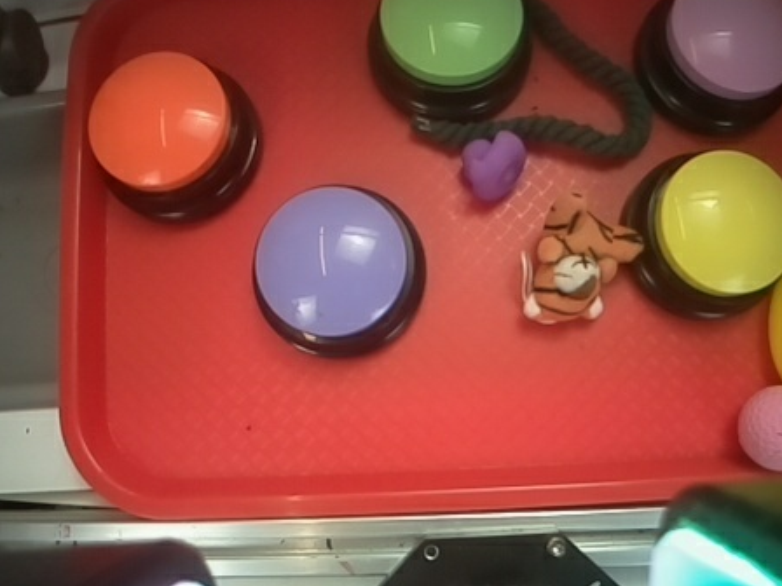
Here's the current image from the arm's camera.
### The small lumpy purple toy near (x=491, y=166) width? (Unit: centimeters) Tell me briefly.
Somewhere near 3.2 cm.

### Calculate the distance from the red plastic tray near (x=213, y=450) to the green domed button near (x=451, y=21). (Unit: centimeters) Tell me briefly.
It's about 24.6 cm.

### Do you know how wide the lavender-blue domed button near (x=336, y=258) is? (Unit: centimeters) Tell me briefly.
Approximately 8.1 cm.

